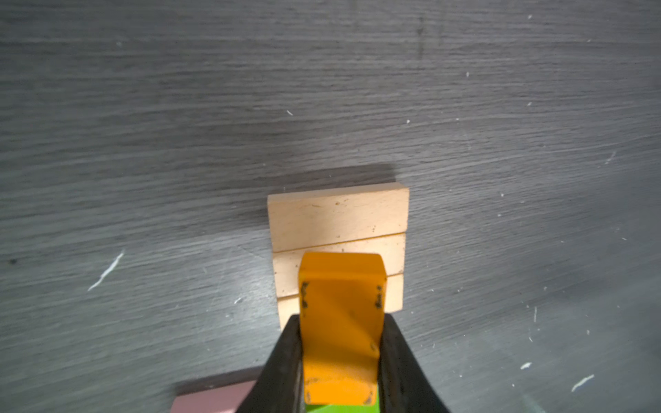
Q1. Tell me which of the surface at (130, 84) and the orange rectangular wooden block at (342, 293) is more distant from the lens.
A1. the surface at (130, 84)

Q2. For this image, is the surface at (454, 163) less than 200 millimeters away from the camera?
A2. yep

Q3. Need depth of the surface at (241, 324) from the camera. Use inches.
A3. ~5.3 inches

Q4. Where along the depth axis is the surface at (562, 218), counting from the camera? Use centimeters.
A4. ~18.7 centimeters

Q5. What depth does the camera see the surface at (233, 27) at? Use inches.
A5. ~4.0 inches

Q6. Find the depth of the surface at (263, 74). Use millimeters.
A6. ~107 millimeters

